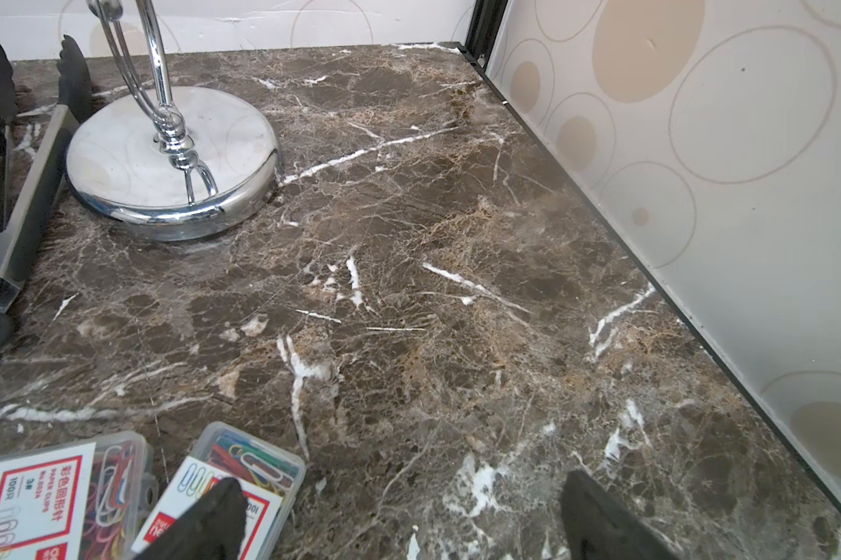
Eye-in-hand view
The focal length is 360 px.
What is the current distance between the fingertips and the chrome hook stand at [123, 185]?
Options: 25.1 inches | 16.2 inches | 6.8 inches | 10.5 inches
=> 10.5 inches
